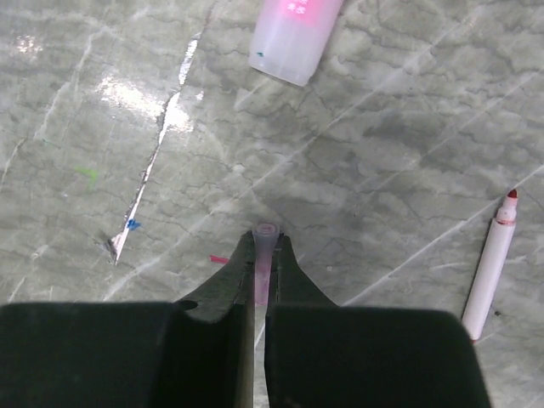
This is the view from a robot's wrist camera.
For this image, determine the depth of point 528,71. I need it in cm. A rough figure will do. Spell it out. -> Thirteen centimetres.
For this image, is the camera closer to point 92,31 or not, when compared with point 142,261? Reply YES or NO. -> YES.
What's the camera depth reading for point 433,91? I need it in cm. A rough figure will do. Spell it out. -> Thirteen centimetres.
